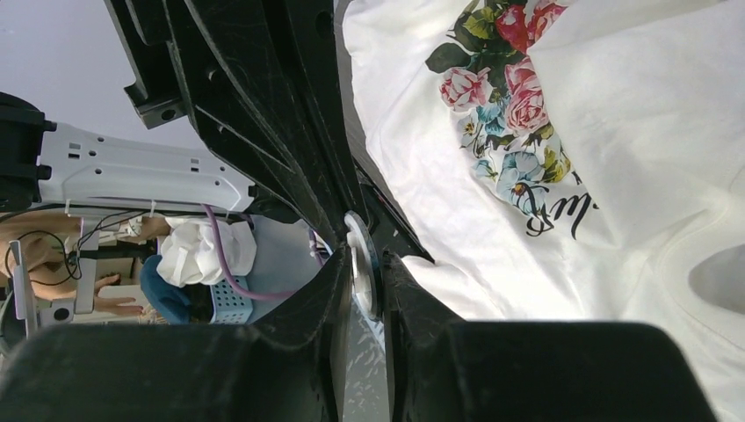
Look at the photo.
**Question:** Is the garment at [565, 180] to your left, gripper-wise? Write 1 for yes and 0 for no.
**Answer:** 0

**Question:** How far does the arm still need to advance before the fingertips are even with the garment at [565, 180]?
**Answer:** 5 inches

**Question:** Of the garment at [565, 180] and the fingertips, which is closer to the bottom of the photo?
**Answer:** the fingertips

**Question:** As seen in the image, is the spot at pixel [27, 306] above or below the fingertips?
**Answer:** below

